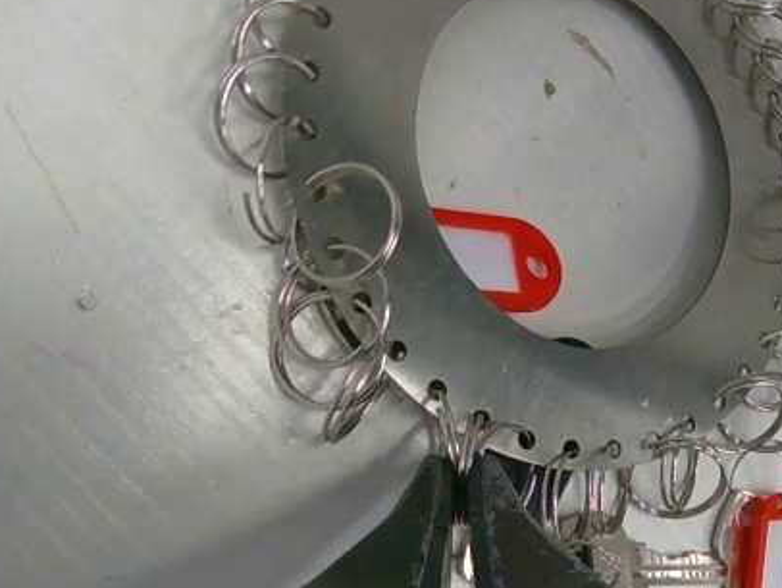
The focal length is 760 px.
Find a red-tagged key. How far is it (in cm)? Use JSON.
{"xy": [507, 255], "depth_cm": 16.6}
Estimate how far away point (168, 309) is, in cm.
13.7
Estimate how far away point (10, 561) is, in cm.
12.5
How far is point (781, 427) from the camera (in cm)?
19.9
